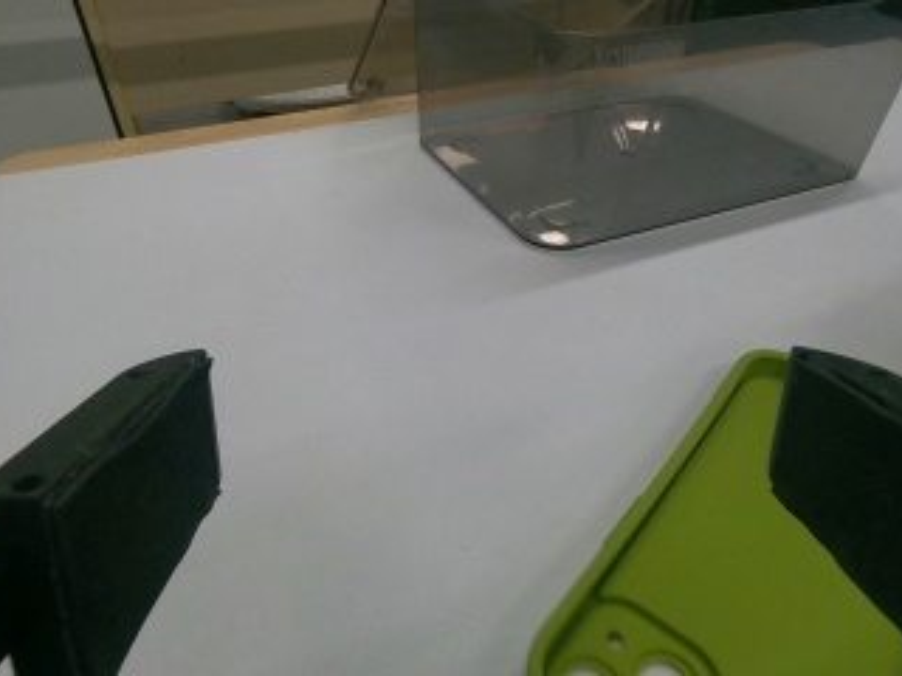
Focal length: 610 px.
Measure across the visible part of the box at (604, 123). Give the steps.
Physical size ≈ 25.2 cm
Edges: (421, 123), (878, 123)
Size in pixels = 878 - 421 = 457 px
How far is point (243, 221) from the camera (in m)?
0.325
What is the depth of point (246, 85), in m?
1.376
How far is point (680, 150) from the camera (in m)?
0.285
